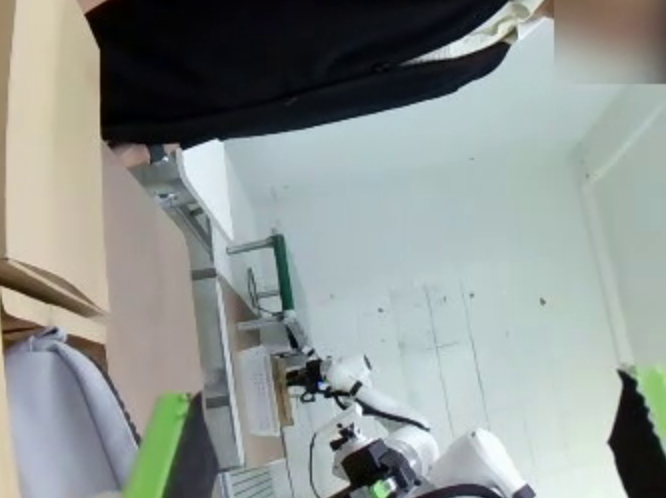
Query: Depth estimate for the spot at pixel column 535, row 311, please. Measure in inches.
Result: 153.5 in
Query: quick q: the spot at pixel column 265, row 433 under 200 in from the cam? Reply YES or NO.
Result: YES
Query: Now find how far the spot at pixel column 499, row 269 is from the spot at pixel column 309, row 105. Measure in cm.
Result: 327.4 cm
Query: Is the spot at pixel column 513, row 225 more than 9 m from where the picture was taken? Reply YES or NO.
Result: NO
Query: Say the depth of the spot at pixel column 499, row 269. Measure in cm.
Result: 396.5 cm
